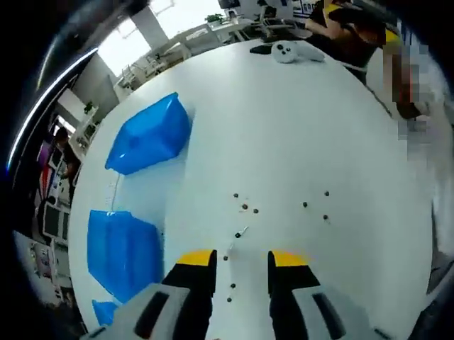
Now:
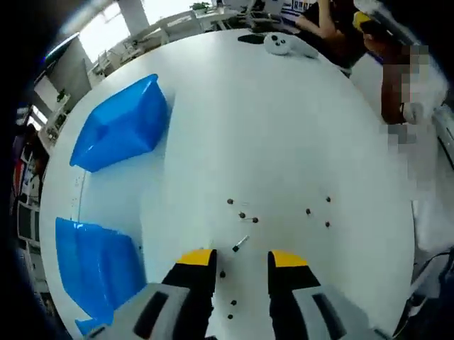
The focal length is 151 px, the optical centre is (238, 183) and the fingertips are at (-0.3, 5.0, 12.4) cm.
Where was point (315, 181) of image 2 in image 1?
[314, 177]
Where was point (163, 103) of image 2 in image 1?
[185, 116]
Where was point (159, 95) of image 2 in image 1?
[181, 110]
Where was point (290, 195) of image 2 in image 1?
[289, 190]
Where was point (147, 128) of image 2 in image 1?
[171, 139]
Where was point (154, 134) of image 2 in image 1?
[178, 143]
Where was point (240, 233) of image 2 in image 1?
[242, 223]
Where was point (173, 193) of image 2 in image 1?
[191, 191]
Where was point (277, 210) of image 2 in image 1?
[276, 203]
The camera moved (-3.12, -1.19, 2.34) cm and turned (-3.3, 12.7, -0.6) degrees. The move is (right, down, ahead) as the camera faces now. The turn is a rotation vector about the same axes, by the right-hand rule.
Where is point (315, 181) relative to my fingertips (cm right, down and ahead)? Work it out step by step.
Match in image 1: (314, 177)
Lens distortion: small
Corrected for the turn = (314, 177) rotated by (3.3, -12.7, 0.6) degrees = (276, 170)
Shift in x = 276 - 315 = -39 px
Pixels from centre = 276 - 238 = 38 px
Depth = (focal length * move right - pixels from centre * move ahead) / shift = (151 * (-3.12) - 38 * 2.34) / (-39) = (-471.12 - 88.92) / (-39) = -560.04 / (-39) = 14.4 cm
Right of the camera ~ 8.0 cm
Down from the camera ~ -0.2 cm
Offset = (right, down, depth) - fingertips = (8.0, -0.2, 14.4) - (-0.3, 5.0, 12.4) = (8.3, -5.2, 2.0) cm
Would closing now pinch that exact spot? no
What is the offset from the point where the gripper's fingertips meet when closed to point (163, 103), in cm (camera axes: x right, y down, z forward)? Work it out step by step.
Match in image 1: (185, 116)
Lens distortion: too large to triangulate
Depth by eye ~ 18.0 cm
Right of the camera ~ -11.2 cm
Down from the camera ~ -12.0 cm
Offset = (right, down, depth) - fingertips = (-11.2, -12.0, 18.0) - (-0.3, 5.0, 12.4) = (-10.9, -17.0, 5.6) cm
Would closing now pinch that exact spot? no
